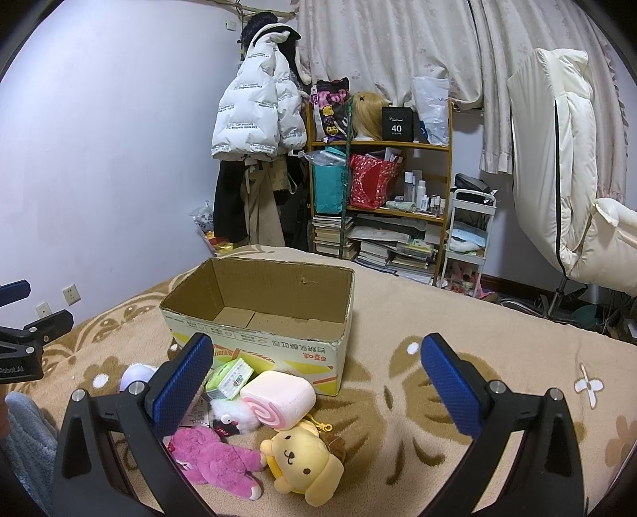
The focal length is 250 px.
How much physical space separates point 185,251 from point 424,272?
131.1cm

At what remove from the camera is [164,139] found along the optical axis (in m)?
1.003

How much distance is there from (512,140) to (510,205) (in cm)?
36.6

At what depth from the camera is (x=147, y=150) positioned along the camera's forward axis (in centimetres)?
94.6

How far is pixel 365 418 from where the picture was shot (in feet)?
0.823

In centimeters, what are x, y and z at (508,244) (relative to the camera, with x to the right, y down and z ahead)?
(102.9, -10.6, 103.1)

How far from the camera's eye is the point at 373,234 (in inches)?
46.90

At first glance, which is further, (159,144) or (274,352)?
(159,144)

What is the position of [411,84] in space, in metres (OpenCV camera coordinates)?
(0.421, -0.802, 0.819)

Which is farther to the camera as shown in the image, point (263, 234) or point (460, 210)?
point (263, 234)

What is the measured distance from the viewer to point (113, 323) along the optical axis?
0.398m

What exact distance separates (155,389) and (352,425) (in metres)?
0.256

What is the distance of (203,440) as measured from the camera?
0.195 m

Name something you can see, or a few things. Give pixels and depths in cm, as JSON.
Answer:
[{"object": "green pack", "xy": [229, 376], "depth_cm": 24.6}, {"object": "yellow dog plush", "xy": [303, 465], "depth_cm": 17.1}, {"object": "blanket", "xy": [418, 418], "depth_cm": 23.8}, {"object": "cluttered shelf", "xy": [382, 199], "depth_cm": 110.3}, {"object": "pink swiss-roll cushion", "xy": [279, 398], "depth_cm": 22.0}, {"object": "magenta plush", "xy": [211, 457], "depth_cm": 17.0}]

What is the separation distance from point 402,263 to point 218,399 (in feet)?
3.558

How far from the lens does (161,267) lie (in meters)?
1.194

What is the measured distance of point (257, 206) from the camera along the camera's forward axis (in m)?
1.259
